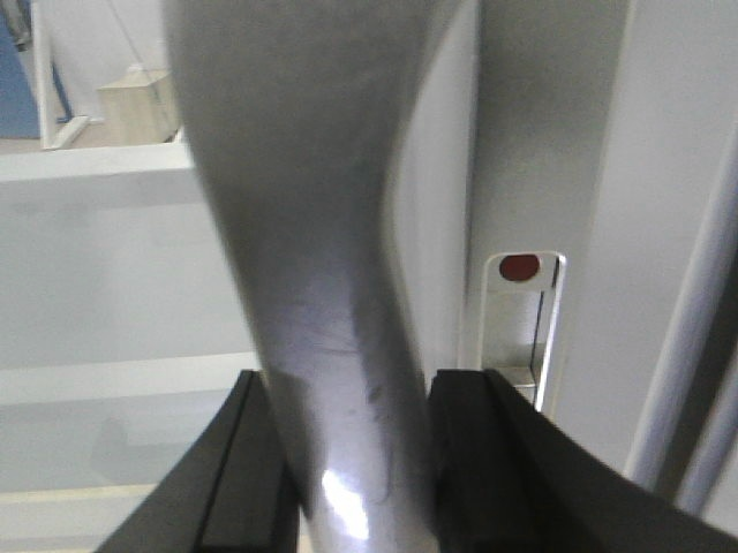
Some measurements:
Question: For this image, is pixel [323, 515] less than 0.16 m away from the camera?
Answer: Yes

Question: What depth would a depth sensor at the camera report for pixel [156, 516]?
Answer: About 0.070 m

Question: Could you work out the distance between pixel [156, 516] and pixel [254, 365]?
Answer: About 0.137 m

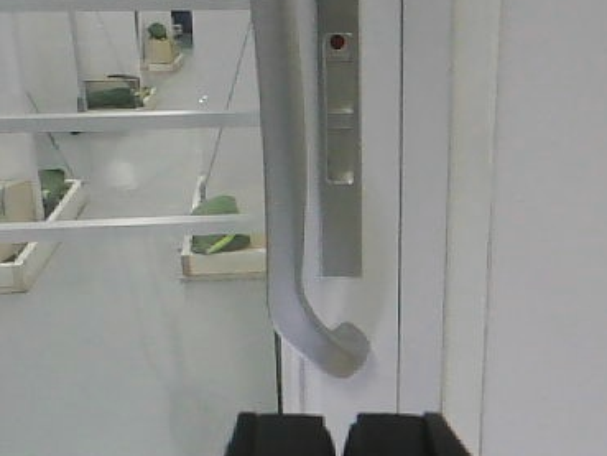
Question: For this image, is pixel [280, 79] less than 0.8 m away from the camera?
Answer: Yes

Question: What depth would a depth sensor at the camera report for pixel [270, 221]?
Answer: About 0.465 m

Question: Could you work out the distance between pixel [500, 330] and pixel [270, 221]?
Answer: About 0.183 m

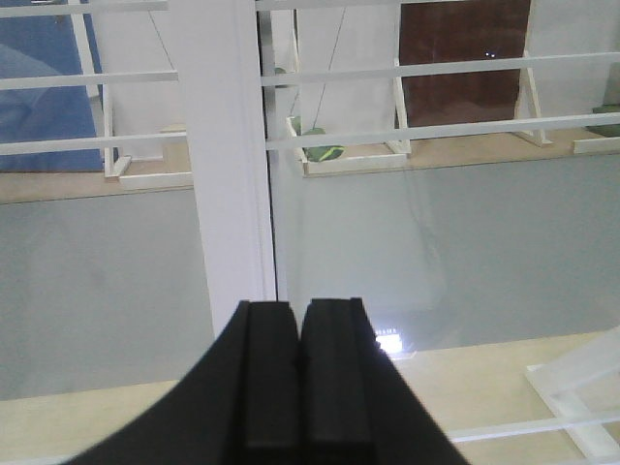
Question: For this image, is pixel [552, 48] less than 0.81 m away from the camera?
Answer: Yes

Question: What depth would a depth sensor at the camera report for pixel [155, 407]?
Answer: About 0.079 m

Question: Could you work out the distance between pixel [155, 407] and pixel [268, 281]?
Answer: About 0.469 m

